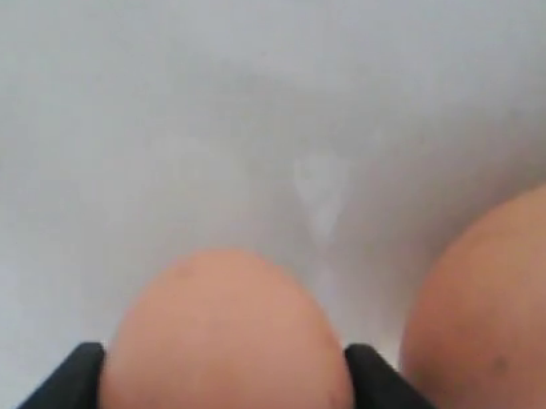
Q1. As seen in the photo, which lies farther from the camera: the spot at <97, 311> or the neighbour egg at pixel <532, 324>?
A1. the spot at <97, 311>

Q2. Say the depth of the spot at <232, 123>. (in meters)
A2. 0.122 m

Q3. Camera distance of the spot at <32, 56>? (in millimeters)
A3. 113 mm

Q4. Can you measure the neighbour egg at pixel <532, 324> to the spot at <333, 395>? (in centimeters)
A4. 3.7 cm

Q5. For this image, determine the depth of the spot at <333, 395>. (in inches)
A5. 3.8 in

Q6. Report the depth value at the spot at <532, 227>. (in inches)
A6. 4.6 in

